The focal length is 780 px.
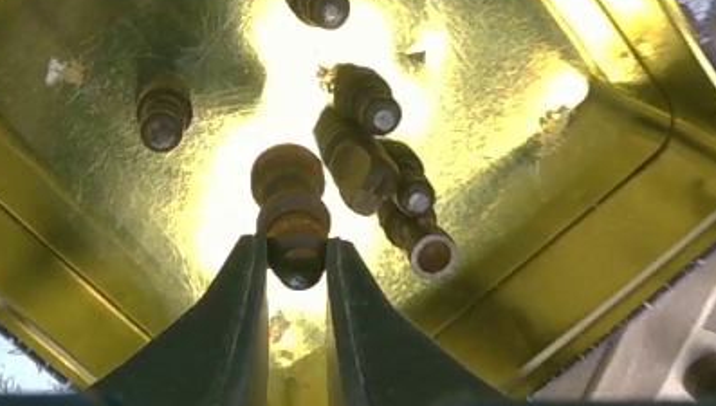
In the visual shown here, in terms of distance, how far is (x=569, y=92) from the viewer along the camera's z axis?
0.779 feet

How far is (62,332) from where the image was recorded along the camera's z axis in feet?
0.65

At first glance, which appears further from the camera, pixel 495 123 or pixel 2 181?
pixel 495 123

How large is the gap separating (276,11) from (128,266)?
8.8 centimetres

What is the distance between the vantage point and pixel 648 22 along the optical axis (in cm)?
20.5

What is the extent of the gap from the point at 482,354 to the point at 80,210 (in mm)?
127

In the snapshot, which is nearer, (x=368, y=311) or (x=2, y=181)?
(x=368, y=311)

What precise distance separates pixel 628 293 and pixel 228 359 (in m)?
0.15

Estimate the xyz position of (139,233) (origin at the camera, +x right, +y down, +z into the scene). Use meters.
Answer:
(-0.065, 0.009, 0.229)

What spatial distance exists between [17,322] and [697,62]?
0.581 feet

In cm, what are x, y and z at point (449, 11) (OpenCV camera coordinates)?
(2.6, -5.5, 22.1)

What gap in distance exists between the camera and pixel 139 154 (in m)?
0.22

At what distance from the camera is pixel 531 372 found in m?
0.22

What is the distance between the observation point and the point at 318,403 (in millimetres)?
260

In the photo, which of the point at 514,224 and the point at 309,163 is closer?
the point at 309,163

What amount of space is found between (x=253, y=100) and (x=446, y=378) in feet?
0.49

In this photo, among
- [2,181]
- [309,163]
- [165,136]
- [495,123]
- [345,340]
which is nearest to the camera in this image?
[345,340]

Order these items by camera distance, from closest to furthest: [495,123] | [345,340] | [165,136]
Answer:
[345,340]
[165,136]
[495,123]

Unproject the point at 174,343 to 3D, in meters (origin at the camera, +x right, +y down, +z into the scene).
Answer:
(-0.022, 0.017, 0.092)

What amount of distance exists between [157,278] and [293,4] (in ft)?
0.30

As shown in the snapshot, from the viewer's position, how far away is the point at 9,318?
181mm

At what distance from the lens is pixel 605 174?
24.9 centimetres

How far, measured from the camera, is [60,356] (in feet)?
0.62
